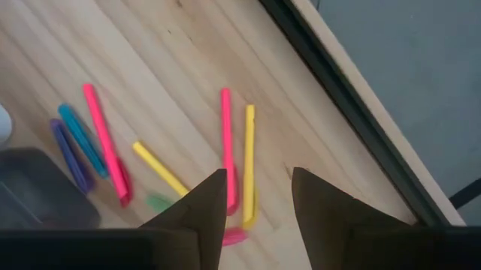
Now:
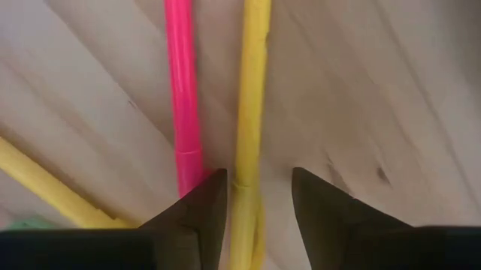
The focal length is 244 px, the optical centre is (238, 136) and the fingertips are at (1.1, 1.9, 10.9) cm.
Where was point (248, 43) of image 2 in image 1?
[248, 122]
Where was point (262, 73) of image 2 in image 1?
[254, 131]
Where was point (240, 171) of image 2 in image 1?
[246, 169]
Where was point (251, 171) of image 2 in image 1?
[251, 169]
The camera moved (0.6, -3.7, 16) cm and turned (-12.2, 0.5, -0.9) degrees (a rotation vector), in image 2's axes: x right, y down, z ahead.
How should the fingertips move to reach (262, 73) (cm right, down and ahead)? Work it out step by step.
In image 1: (254, 131)
Lens distortion: small
Corrected for the turn = (254, 131) rotated by (12.2, -0.5, 0.9) degrees = (253, 78)
Disparity in x = 253 - 262 = -9 px, too small to triangulate
Depth by eye ≈ 9.4 cm
Right of the camera = (x - centre x) * depth / focal length = (262 - 238) * 9.4 / 244 = 0.9 cm
Down from the camera = (y - centre y) * depth / focal length = (73 - 136) * 9.4 / 244 = -2.4 cm
From the fingertips = (right, down, depth) - fingertips = (0.9, -2.4, 9.4) - (1.1, 1.9, 10.9) = (-0.2, -4.3, -1.5) cm
Between the fingers? no
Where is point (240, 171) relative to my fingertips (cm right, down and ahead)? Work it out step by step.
In image 1: (246, 169)
Lens distortion: small
Corrected for the turn = (246, 169) rotated by (12.2, -0.5, 0.9) degrees = (244, 117)
Disparity in y = 117 - 171 = -54 px
Pixels from centre = 117 - 136 = -19 px
Depth = (focal length * move down - pixels from centre * move ahead) / disparity = (244 * (-3.7) - (-19) * 16) / (-54) = (-902.8 - (-304)) / (-54) = -598.8 / (-54) = 11.1 cm
Right of the camera = (x - centre x) * depth / focal length = (240 - 238) * 11.1 / 244 = 0.1 cm
Down from the camera = (y - centre y) * depth / focal length = (171 - 136) * 11.1 / 244 = 1.6 cm
From the fingertips = (right, down, depth) - fingertips = (0.1, 1.6, 11.1) - (1.1, 1.9, 10.9) = (-1.0, -0.3, 0.2) cm
Between the fingers? yes
